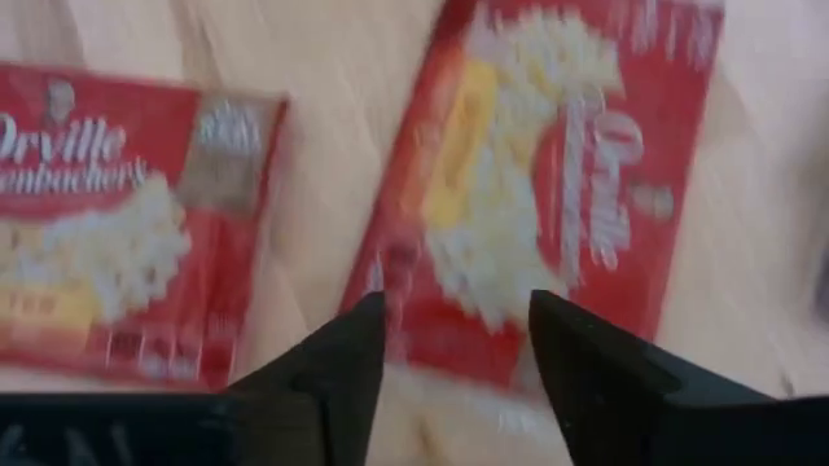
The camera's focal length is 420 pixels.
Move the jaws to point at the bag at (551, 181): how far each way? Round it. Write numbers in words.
Right four centimetres, then up two centimetres.
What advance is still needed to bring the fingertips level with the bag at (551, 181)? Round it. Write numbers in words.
Five centimetres.
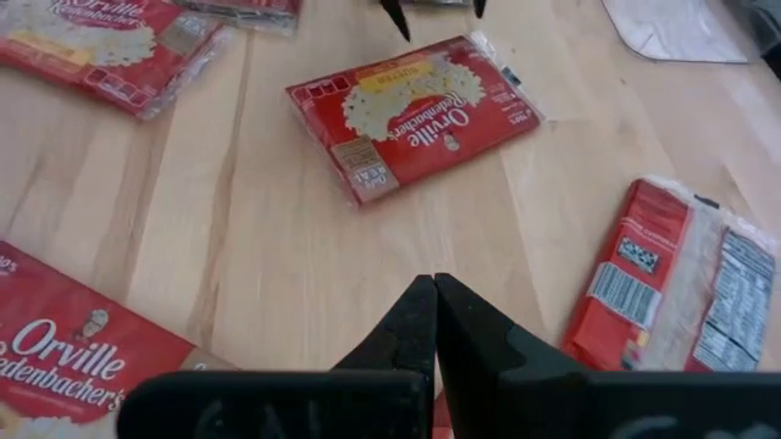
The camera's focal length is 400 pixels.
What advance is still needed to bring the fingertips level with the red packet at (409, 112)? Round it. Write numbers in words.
Nineteen centimetres.
